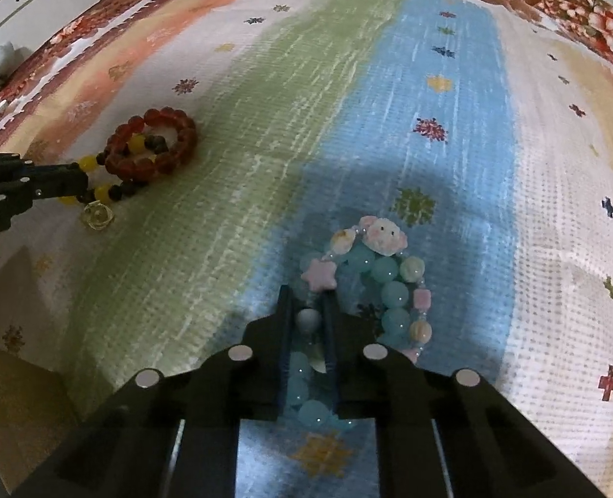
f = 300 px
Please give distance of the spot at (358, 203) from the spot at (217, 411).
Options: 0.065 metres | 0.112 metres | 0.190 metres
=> 0.112 metres
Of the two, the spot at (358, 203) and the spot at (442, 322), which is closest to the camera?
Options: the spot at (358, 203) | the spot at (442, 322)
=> the spot at (442, 322)
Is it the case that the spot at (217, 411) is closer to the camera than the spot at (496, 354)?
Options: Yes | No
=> Yes
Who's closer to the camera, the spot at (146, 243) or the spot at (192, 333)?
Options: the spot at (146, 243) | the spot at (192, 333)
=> the spot at (192, 333)
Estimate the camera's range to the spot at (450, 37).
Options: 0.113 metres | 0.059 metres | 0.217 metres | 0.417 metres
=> 0.217 metres
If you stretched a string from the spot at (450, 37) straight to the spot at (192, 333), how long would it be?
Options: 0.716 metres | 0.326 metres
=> 0.326 metres
